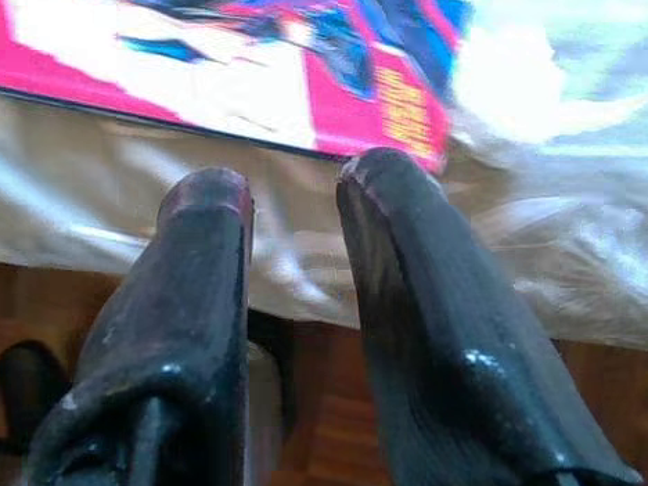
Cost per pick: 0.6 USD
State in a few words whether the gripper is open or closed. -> The gripper is open.
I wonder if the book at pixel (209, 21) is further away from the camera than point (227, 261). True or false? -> true
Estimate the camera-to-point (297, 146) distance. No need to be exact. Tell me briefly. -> Maybe 24 cm.
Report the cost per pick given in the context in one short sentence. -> The cost per pick is 0.6 USD.
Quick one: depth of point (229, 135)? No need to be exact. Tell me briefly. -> Approximately 24 cm.
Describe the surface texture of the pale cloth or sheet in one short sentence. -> It is shiny and wrinkled, with bright reflections.
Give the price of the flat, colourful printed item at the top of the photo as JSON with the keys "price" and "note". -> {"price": null, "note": "The price can't be told from the photo."}
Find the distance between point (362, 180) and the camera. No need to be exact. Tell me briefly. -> Its depth is about 9 cm.
